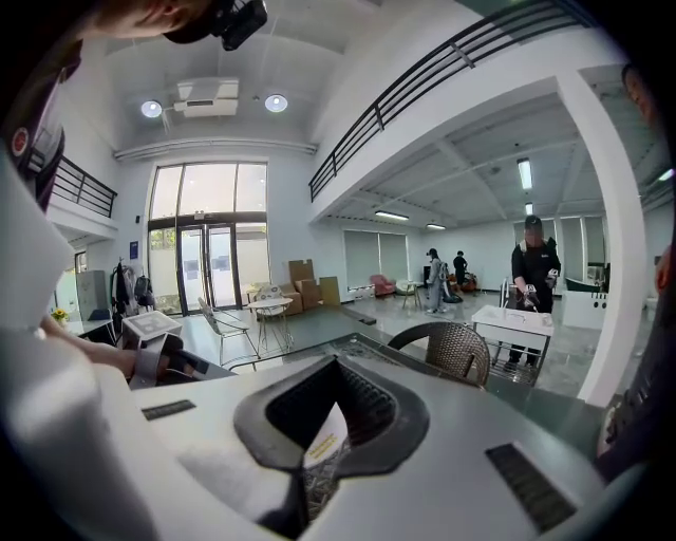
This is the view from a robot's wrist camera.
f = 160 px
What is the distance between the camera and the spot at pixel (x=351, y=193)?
8.3 feet
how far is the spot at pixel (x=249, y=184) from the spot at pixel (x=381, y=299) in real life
16.6 feet
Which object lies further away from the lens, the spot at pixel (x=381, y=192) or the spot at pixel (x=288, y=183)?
The spot at pixel (x=288, y=183)
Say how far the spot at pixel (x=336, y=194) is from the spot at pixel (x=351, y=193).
1.0 feet
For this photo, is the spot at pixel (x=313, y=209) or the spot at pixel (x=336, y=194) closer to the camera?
The spot at pixel (x=336, y=194)
